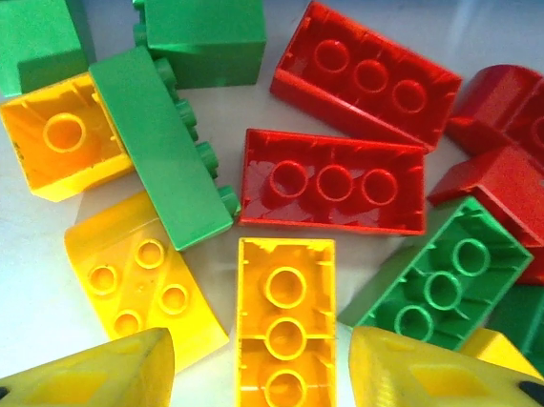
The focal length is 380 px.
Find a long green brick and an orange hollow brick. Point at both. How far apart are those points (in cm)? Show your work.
Long green brick: at (438, 288), depth ≈ 13.2 cm
Orange hollow brick: at (138, 284), depth ≈ 11.9 cm
Offset across the image ≈ 10.2 cm
Depth offset = 13.2 - 11.9 = 1.3 cm
Distance = √(offset across the image² + depth offset²) = √(10.2² + 1.3²) = 10.3 cm
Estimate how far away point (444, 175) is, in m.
0.154
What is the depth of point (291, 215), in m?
0.130
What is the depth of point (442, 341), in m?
0.127
